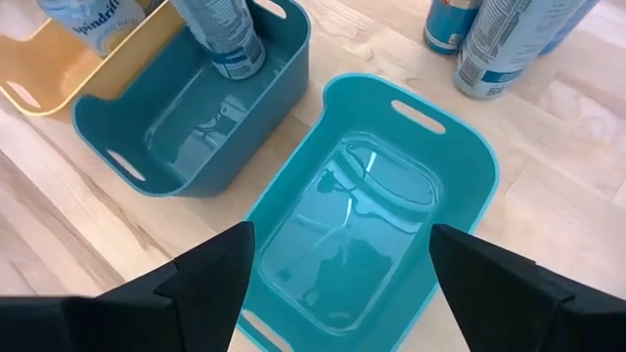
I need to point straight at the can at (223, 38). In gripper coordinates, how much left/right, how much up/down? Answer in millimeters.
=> Left: 90 mm; up: 73 mm
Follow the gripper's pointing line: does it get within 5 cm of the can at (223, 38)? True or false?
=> False
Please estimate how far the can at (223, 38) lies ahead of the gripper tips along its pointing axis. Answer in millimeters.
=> 203 mm
